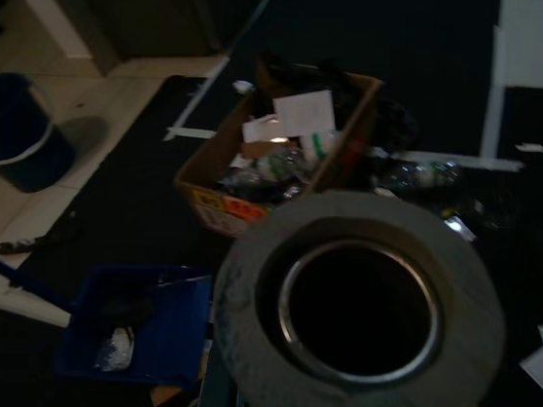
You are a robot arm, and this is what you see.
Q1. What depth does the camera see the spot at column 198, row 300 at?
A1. Around 30.3 inches.

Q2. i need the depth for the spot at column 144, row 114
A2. Roughly 47.4 inches.

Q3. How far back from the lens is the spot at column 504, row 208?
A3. About 29.1 inches from the camera.

